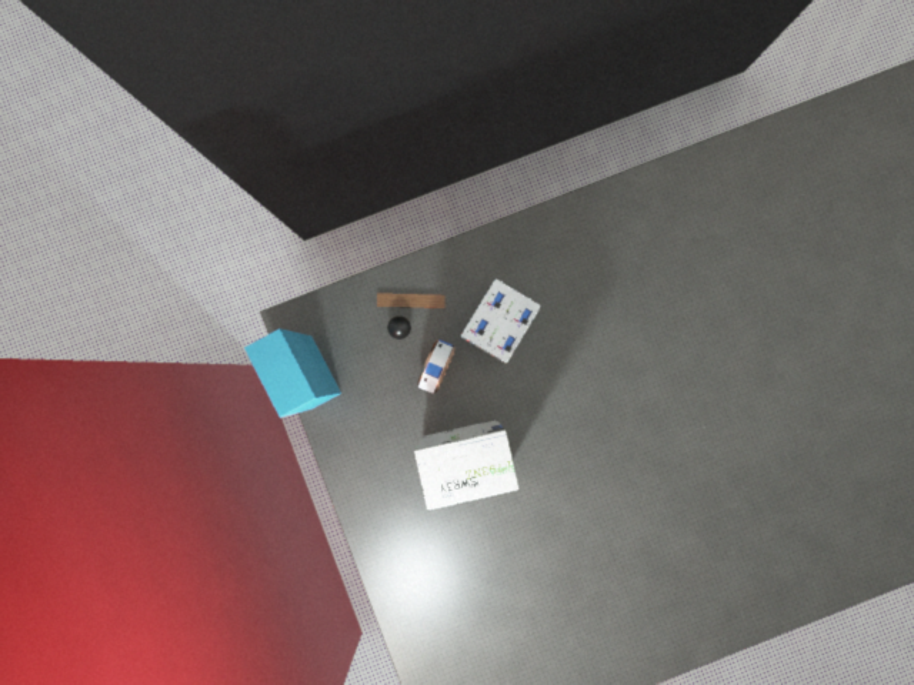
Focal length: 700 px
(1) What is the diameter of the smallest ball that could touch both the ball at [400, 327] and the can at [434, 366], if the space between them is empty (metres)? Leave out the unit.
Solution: 0.046
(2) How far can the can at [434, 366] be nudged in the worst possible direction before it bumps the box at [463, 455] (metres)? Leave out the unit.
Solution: 0.068
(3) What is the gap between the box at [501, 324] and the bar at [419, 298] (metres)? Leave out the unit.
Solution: 0.049
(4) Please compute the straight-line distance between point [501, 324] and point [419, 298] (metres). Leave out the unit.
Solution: 0.151
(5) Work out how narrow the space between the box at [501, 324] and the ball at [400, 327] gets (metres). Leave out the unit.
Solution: 0.084
